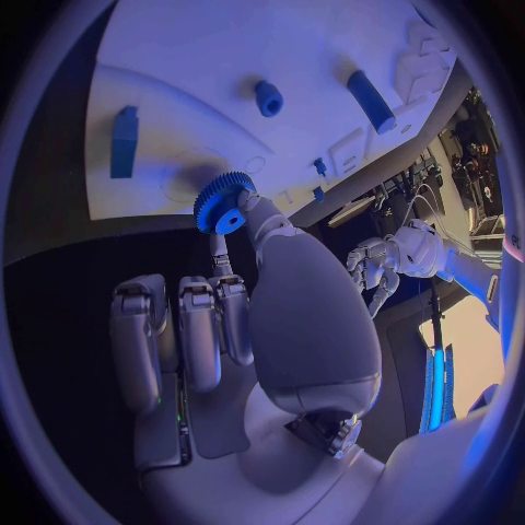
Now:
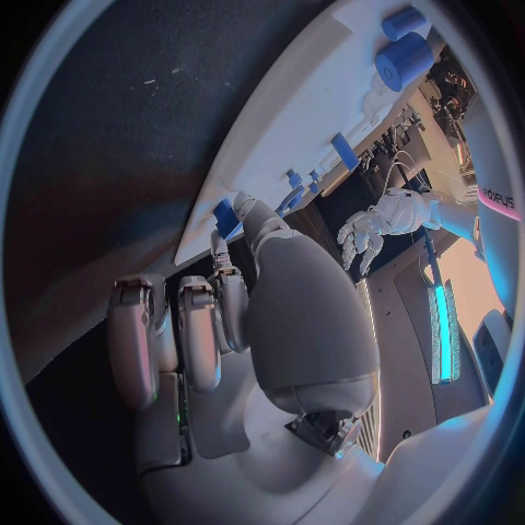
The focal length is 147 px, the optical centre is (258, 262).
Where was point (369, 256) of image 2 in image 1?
[381, 295]
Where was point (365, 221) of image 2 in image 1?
[381, 250]
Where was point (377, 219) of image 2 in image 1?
[396, 251]
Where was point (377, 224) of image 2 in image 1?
[395, 258]
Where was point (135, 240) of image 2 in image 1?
moved
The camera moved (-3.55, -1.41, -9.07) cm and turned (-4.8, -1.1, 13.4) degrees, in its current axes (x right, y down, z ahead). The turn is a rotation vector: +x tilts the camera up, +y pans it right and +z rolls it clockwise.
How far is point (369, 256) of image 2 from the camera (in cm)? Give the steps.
In image 1: (381, 295)
Lens distortion: too large to triangulate
Estimated depth ≈ 31.5 cm
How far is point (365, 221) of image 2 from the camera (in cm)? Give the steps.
In image 1: (381, 250)
Lens distortion: too large to triangulate
Estimated depth ≈ 33.1 cm
